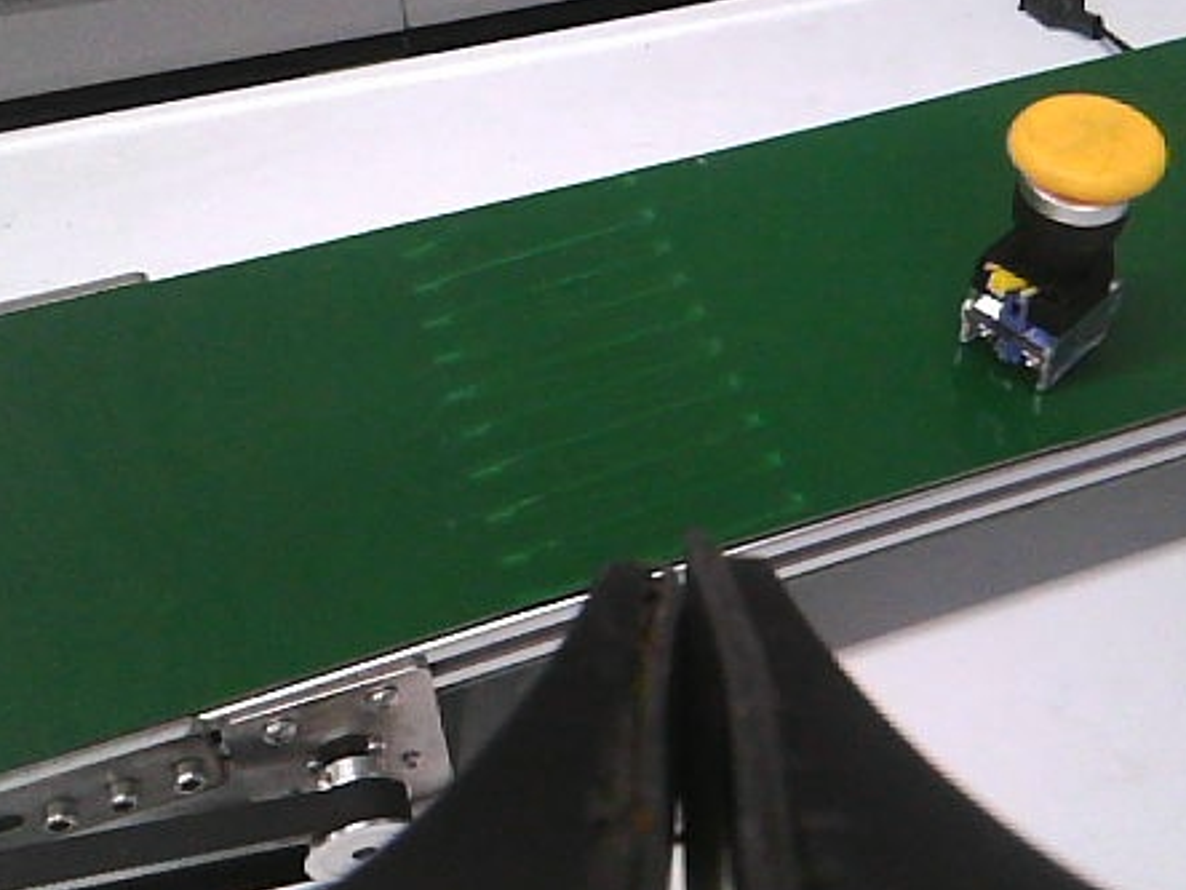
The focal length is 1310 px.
> What gripper opening do I need for the yellow button?
0.036 meters
> Guess how far the yellow button is from the lens.
0.317 meters
